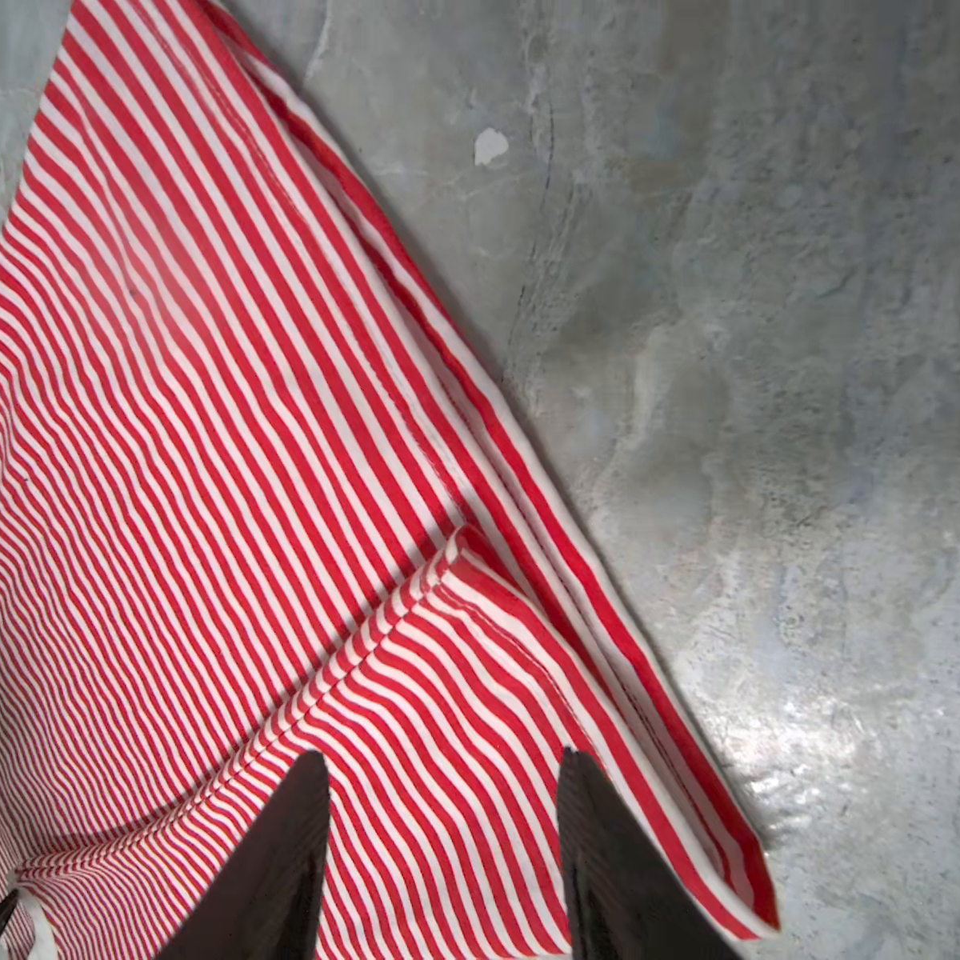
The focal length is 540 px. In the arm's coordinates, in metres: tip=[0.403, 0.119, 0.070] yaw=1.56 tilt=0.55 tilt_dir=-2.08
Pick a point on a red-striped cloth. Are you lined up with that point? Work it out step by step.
Red-striped cloth: pixel (222, 545)
Where the gripper would land: (529, 634)
Offset right in the image ≈ -0.119 m
Offset up in the image ≈ 0.003 m
Image right, in the arm's axes = (cos(yaw), sin(yaw)) = (cos(1.56), sin(1.56)) = (0.011, 1.000)
Image up, in the arm's axes = (-sin(yaw), cos(yaw)) = (-1.000, 0.011)
Move = offset right × image right + offset up × image up = -0.119 × (0.011, 1.000) + 0.003 × (-1.000, 0.011) = (-0.004, -0.119) m
Target = tip + move = (0.403, 0.119) + (-0.004, -0.119) = (0.399, 0.000) m
Length of the move = √((-0.004)² + (-0.119)²) = 0.119 m
Lined up (within 0.02 m)? 0.119 ≥ 0.02, so no
